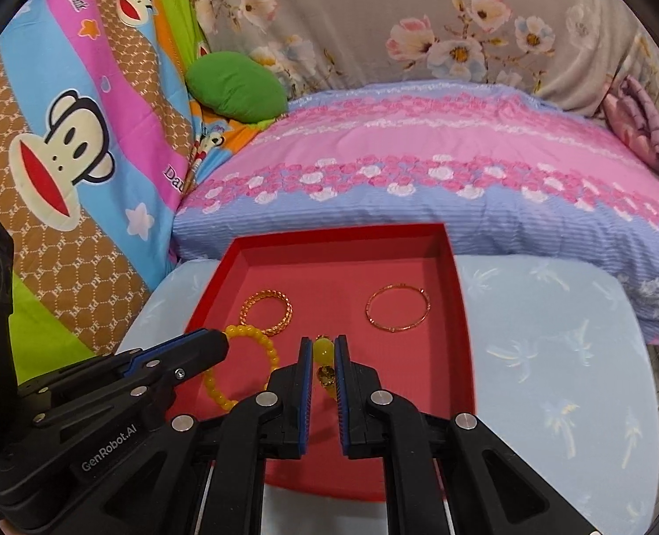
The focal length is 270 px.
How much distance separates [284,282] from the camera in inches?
12.20

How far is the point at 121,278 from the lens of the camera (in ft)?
1.02

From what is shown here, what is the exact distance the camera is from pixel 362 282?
28.6 centimetres

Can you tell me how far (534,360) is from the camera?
177 mm

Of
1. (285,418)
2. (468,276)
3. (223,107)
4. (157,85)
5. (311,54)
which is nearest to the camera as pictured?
(285,418)

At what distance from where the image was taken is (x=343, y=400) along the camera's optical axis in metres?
0.08

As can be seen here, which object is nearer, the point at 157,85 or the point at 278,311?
the point at 278,311

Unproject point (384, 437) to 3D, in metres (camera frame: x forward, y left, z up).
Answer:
(0.066, -0.016, -0.048)

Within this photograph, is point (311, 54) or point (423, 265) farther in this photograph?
point (311, 54)

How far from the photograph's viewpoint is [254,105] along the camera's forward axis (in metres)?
0.69

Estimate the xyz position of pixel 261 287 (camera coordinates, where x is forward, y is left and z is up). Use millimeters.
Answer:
(313, 79, -23)

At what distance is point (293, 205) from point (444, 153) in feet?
0.88

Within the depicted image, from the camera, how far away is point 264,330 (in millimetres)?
260

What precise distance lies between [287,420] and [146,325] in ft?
1.13

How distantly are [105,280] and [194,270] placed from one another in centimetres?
14.2

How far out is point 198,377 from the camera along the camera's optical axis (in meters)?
0.23

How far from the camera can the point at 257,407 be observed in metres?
0.07

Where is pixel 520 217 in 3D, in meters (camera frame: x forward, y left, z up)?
(0.268, -0.230, 0.063)

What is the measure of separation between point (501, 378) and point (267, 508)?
21.2cm

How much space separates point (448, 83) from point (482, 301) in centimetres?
89.2

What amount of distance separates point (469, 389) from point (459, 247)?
20.2 centimetres

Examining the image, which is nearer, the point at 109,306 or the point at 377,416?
the point at 377,416

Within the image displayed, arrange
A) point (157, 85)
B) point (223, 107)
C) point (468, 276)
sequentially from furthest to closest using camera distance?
point (223, 107) → point (157, 85) → point (468, 276)
